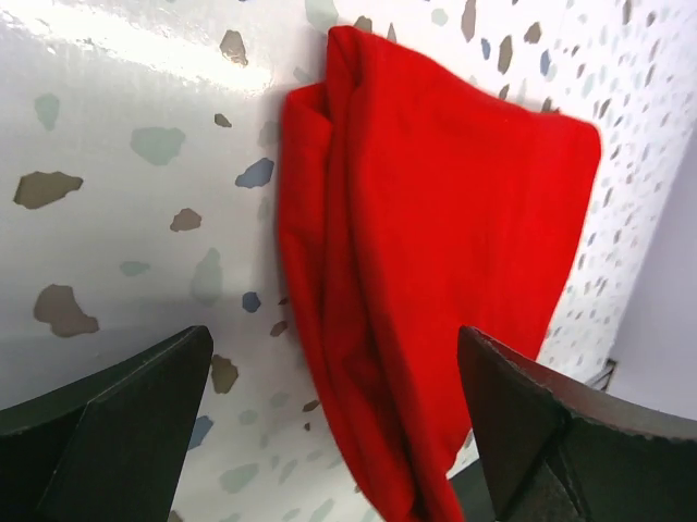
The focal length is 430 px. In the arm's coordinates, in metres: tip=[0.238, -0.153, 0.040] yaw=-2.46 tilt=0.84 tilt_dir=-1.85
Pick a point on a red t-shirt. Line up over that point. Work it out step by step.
Red t-shirt: at (436, 228)
Going straight down, the gripper lands at: (296, 311)
Offset right in the picture ~ 0.075 m
Offset up in the picture ~ 0.019 m
Picture right, in the arm's axes = (cos(yaw), sin(yaw)) = (cos(-2.46), sin(-2.46)) = (-0.777, -0.630)
Picture up, in the arm's axes = (-sin(yaw), cos(yaw)) = (0.630, -0.777)
Move = offset right * picture right + offset up * picture up = 0.075 * (-0.777, -0.630) + 0.019 * (0.630, -0.777) = (-0.046, -0.062) m
New position = tip + move = (0.238, -0.153) + (-0.046, -0.062) = (0.192, -0.215) m
Distance to move = sqrt((-0.046)**2 + (-0.062)**2) = 0.077 m
Lined up already (within 0.02 m)? 0.077 >= 0.02, so no
